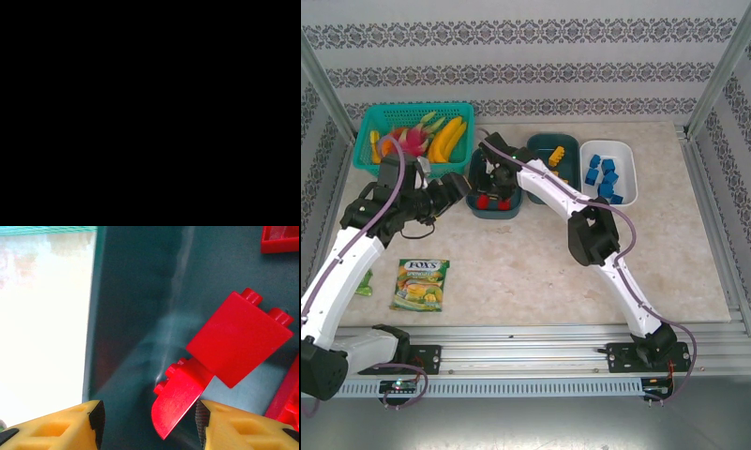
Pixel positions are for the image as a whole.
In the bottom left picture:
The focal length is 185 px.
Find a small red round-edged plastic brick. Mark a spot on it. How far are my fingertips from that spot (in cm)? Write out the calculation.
Where the fingertips would meet: at (151, 409), depth ≈ 9.3 cm
Small red round-edged plastic brick: at (179, 401), depth ≈ 10.7 cm
Forward = object depth - fingertip depth = 10.7 - 9.3 = 1.4 cm
Right of the fingertips ≈ 1.7 cm
Down from the fingertips ≈ 0.1 cm
Total distance = √(forward² + right² + down²) = √(1.4² + 1.7² + 0.1²) = 2.2 cm
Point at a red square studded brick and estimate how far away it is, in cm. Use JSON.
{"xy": [236, 343], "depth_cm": 8.8}
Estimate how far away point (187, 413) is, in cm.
14.0
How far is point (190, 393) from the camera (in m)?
0.104
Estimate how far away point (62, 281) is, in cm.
19.6
